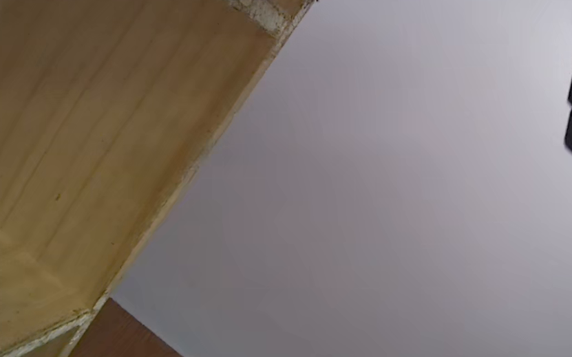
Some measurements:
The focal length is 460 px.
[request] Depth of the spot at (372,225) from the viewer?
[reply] Roughly 60.6 cm from the viewpoint.
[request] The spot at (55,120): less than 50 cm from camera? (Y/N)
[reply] Y.
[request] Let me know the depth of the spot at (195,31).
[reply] Its depth is about 27.6 cm.
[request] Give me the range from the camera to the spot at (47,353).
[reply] That's 32.9 cm.
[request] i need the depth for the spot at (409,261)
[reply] It's about 60.1 cm away.
